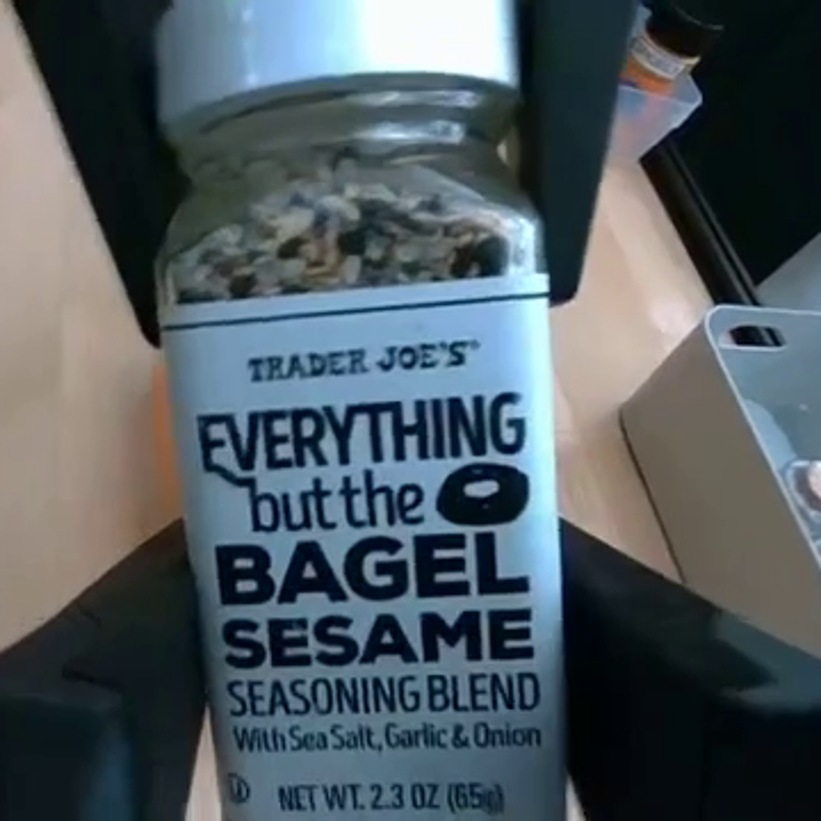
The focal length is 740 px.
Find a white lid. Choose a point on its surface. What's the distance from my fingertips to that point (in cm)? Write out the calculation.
Where the fingertips would meet: at (376, 541), depth ≈ 10.9 cm
White lid: at (240, 46), depth ≈ 7.3 cm
Ahead = object depth - fingertip depth = 7.3 - 10.9 = -3.6 cm
Right of the fingertips ≈ -1.7 cm
Down from the fingertips ≈ -5.5 cm
Straight-line distance = √(ahead² + right² + down²) = √((-3.6)² + (-1.7)² + (-5.5)²) = 6.8 cm
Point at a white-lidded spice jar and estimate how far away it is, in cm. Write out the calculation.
Pixel: (352, 277)
Edges: (173, 418), (551, 402)
Apparent span = √((551 - 173)² + (418 - 402)²) = 378 px
Physical span ≈ 4.0 cm
Distance = focal length × physical span / apparent span = 740 × 4.0 / 378 = 7.8 cm
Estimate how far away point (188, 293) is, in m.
0.078
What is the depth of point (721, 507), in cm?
36.0
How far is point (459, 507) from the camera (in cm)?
7.7
